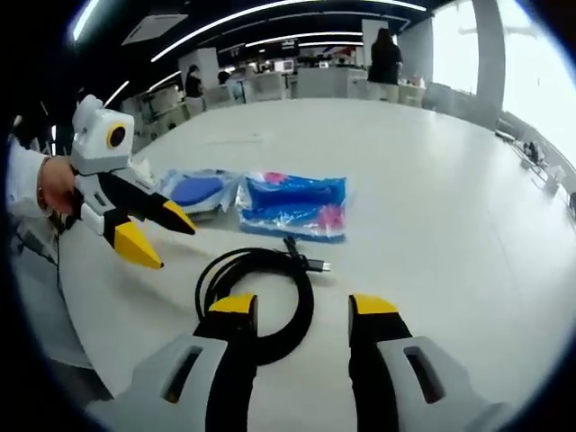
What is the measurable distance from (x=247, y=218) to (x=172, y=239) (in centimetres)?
11.9

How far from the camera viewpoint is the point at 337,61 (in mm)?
4149

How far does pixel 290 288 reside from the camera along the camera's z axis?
0.545 ft

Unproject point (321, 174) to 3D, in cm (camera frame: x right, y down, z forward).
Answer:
(3.7, -5.7, 30.2)

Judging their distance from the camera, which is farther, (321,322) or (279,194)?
(279,194)

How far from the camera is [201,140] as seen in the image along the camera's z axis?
531 mm

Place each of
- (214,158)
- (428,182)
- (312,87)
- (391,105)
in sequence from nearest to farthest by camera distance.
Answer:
(428,182), (214,158), (391,105), (312,87)

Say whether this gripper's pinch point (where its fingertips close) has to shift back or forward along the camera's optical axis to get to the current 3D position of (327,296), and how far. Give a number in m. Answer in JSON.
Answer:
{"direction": "forward", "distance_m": 0.029}

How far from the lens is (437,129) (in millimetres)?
477

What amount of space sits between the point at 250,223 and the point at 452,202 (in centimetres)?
29.6

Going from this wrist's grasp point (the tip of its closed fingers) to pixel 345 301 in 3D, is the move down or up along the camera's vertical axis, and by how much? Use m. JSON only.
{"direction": "down", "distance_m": 0.026}

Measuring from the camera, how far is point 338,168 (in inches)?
12.18

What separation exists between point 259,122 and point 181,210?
491 millimetres

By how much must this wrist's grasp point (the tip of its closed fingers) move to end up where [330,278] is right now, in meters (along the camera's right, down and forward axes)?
(0.019, 0.010, 0.042)

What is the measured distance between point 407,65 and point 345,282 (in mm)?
6027

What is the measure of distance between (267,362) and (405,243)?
181 millimetres

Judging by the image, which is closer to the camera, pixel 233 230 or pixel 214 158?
pixel 233 230

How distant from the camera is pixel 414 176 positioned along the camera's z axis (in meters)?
0.279

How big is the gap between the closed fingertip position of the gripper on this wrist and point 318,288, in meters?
0.040

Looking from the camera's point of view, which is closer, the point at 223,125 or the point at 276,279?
the point at 276,279

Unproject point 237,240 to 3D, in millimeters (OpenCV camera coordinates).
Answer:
(-72, 37, 215)

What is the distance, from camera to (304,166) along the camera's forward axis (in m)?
0.325

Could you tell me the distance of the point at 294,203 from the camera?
9.05 inches

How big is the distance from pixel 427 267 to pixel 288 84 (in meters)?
3.103

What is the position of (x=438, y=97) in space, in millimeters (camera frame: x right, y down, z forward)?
(1900, -1523, 1721)

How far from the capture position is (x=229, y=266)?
17.9cm

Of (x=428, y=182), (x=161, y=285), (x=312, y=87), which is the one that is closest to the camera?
(x=161, y=285)
